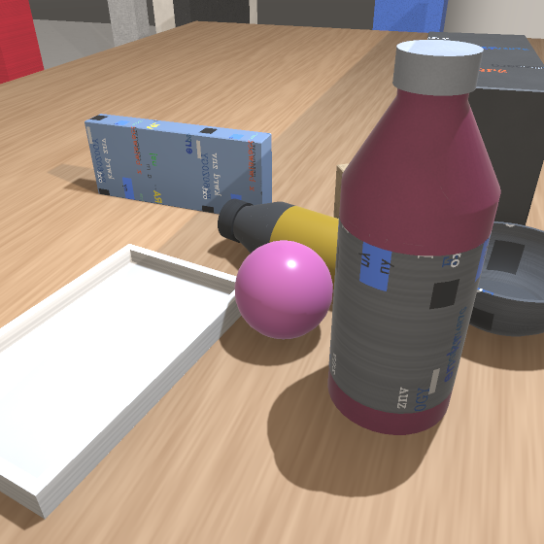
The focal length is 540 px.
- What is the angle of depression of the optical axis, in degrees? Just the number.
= 33
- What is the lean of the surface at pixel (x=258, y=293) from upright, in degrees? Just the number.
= 26
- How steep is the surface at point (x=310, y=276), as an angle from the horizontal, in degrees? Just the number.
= 48
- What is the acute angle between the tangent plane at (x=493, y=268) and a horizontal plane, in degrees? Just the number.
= 50
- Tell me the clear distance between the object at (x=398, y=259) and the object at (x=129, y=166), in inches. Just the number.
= 6.6
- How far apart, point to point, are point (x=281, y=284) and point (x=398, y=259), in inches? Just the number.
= 3.5
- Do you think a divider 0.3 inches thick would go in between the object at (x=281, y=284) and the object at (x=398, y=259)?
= yes
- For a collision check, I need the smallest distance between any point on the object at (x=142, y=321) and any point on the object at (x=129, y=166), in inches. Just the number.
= 3.6
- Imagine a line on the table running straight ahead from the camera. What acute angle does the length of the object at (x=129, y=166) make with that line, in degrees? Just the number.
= 69
